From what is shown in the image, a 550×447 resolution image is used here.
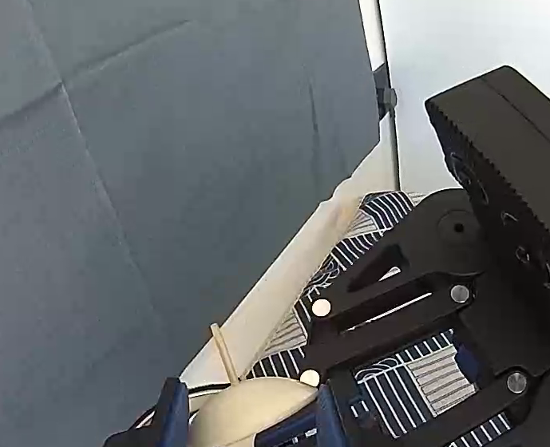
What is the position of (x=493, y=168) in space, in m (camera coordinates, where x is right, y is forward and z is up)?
(0.048, 0.100, 0.013)

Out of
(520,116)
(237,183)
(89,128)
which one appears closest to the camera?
(520,116)

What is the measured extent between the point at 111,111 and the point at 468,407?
320 mm

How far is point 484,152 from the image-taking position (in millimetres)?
102

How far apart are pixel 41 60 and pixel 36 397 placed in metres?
0.244

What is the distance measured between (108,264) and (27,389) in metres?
0.117

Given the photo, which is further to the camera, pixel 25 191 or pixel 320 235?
pixel 320 235

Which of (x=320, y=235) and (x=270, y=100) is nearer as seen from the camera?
(x=270, y=100)

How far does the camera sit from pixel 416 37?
822mm

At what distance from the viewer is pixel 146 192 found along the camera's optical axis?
0.400m

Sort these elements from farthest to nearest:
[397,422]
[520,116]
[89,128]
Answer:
[397,422] → [89,128] → [520,116]

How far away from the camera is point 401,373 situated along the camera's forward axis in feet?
1.442

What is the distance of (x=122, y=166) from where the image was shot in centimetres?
37.4

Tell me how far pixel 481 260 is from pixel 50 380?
1.018 feet

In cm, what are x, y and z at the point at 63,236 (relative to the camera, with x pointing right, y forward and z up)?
(-15.1, 33.0, -0.7)

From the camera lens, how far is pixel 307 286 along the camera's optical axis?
56.6cm

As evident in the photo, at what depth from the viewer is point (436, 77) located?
0.845 m

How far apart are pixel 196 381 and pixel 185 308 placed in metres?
0.076

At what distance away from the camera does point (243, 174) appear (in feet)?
1.717

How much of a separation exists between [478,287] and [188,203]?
0.327 m

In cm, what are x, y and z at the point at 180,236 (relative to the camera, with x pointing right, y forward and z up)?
(-8.7, 44.4, -1.1)

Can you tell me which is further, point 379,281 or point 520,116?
point 379,281

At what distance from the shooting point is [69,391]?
0.345 meters
